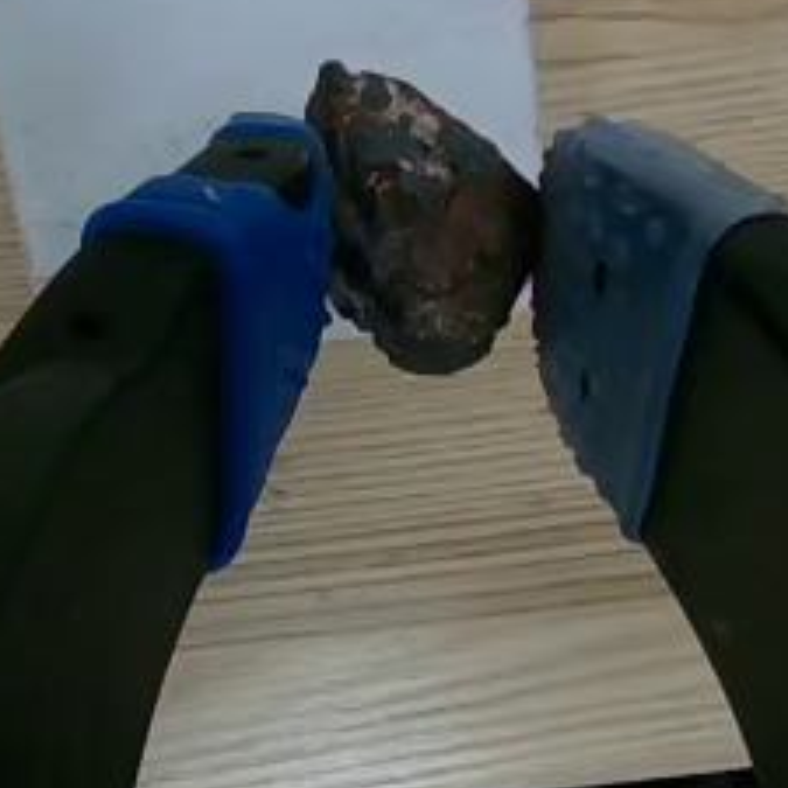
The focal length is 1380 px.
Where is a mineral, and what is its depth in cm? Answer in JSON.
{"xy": [415, 208], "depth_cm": 13.1}
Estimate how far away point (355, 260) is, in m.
0.135
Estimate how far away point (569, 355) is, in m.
0.134
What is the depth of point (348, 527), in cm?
19.1
